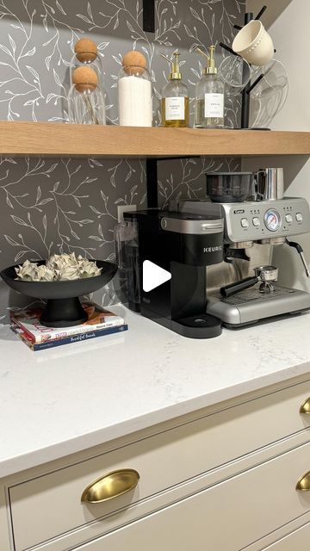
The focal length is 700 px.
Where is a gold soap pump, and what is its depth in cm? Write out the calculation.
Location: (209, 95)
Edges: (209, 127), (210, 46)
Span in the image = √((210 − 209)² + (127 − 46)²) = 81 px
Real span ≈ 21.4 cm
Depth = focal length × real span / span in the image = 700 × 21.4 / 81 = 184.9 cm
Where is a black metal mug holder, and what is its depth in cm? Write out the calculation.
Location: (249, 84)
Edges: (246, 129), (247, 13)
Span in the image = √((247 − 246)² + (129 − 13)²) = 116 px
Real span ≈ 32.5 cm
Depth = focal length × real span / span in the image = 700 × 32.5 / 116 = 196.1 cm
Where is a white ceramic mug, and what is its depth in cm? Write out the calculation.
Location: (254, 44)
Edges: (245, 25), (263, 65)
Span in the image = √((263 − 245)² + (65 − 25)²) = 44 px
Real span ≈ 11.0 cm
Depth = focal length × real span / span in the image = 700 × 11.0 / 44 = 175.0 cm
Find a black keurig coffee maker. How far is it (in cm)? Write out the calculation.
Location: (176, 263)
Edges: (155, 209), (191, 337)
Span in the image = √((191 − 155)² + (337 − 209)²) = 133 px
Real span ≈ 34.2 cm
Depth = focal length × real span / span in the image = 700 × 34.2 / 133 = 180.0 cm
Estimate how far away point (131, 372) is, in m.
1.569
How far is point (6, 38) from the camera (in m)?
1.750
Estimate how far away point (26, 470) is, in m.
1.327
